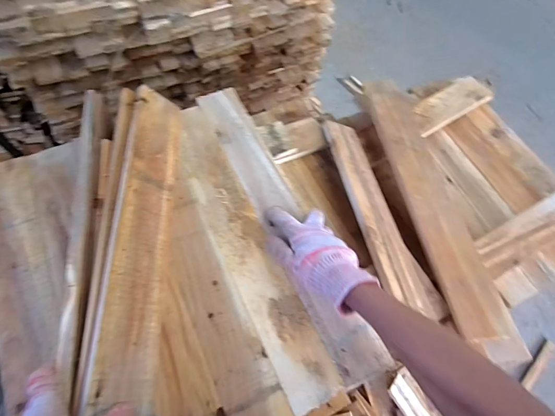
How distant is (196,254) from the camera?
1.590ft

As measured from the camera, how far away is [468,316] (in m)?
0.520

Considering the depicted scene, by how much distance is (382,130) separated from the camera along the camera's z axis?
695 mm

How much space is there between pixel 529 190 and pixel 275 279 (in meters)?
0.586

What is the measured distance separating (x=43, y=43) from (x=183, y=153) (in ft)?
2.068

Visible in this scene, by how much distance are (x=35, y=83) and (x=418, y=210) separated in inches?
41.36

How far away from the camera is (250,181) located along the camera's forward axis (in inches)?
21.63

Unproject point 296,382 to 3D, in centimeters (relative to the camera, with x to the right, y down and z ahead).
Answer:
(2.4, 21.6, 42.2)

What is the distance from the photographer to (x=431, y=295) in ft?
1.794

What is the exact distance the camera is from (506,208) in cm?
68.7

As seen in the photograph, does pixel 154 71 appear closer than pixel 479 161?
No

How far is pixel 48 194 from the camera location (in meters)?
0.508

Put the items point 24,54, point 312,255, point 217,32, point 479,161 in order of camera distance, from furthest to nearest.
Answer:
point 217,32
point 24,54
point 479,161
point 312,255

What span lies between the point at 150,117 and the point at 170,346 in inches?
13.38

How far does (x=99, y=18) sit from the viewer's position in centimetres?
86.3

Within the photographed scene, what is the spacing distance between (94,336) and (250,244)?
22.3cm

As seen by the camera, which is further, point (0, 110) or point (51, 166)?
point (0, 110)

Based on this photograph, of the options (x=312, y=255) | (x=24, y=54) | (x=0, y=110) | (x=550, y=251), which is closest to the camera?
(x=312, y=255)

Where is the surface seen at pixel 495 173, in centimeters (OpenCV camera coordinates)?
(47.1, -7.4, 73.4)

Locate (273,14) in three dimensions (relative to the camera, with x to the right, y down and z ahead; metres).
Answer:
(-0.014, -0.614, 1.078)

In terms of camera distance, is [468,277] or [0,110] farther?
[0,110]

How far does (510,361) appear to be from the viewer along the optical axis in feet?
1.667

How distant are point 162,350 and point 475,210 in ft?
2.057
